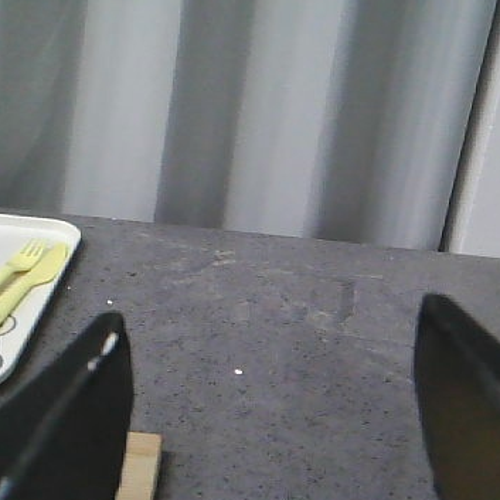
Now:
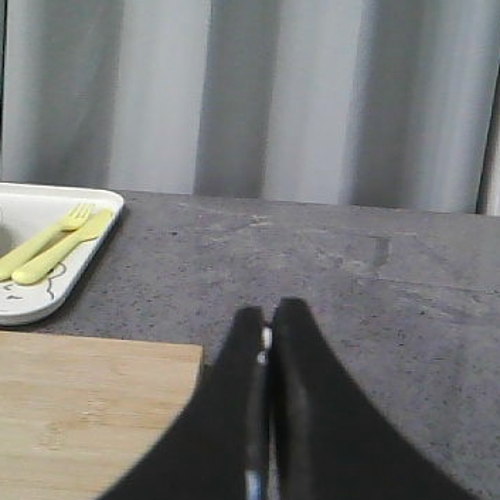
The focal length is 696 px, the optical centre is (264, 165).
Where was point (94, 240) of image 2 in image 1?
[47, 284]
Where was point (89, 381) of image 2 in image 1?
hidden
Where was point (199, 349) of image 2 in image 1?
[156, 439]
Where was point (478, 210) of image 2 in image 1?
[443, 245]
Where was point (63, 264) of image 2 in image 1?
[13, 316]
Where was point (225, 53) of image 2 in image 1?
[193, 76]
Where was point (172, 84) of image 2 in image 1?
[135, 105]
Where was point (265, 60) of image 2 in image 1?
[234, 83]
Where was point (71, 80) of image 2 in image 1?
[27, 94]
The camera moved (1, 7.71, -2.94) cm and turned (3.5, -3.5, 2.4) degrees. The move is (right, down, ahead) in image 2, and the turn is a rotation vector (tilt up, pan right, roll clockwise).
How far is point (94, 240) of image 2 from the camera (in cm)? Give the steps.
Match in image 1: (47, 284)
Lens distortion: small
Corrected for the turn = (47, 284) rotated by (-3.5, 3.5, -2.4) degrees = (96, 334)
Disparity in y = 334 - 240 = 94 px
Pixels from centre = 334 - 165 = 169 px
Depth = (focal length * move down - pixels from centre * move ahead) / disparity = (696 * 7.71 - 169 * (-2.94)) / 94 = (5366.16 - (-496.86)) / 94 = 5863.02 / 94 = 62.4 cm
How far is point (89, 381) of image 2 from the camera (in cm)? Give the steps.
Match in image 1: hidden, so can't triangulate
Estimated depth ≈ 40.9 cm
